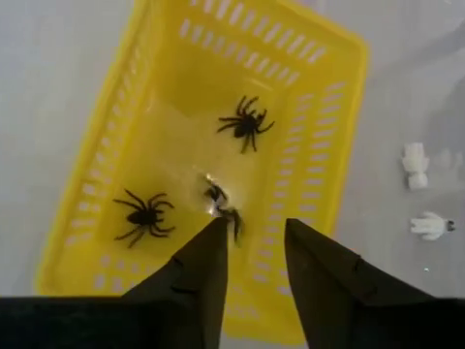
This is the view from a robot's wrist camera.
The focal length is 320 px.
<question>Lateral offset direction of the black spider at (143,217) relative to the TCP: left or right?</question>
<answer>left</answer>
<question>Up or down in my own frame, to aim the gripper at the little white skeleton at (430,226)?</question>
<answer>down</answer>
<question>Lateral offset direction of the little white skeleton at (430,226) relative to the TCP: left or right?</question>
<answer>right</answer>
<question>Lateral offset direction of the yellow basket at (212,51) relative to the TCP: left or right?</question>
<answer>left</answer>
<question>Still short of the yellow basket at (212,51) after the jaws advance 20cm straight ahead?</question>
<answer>no</answer>
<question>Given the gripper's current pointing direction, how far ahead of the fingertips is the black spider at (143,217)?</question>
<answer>5.3cm</answer>
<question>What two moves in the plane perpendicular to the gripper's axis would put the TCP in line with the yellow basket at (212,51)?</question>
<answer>left: 2.0cm, up: 6.2cm</answer>
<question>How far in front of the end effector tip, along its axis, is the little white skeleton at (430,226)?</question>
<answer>10.8cm</answer>
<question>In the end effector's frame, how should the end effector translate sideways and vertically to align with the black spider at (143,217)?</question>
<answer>left: 5.6cm, down: 2.1cm</answer>
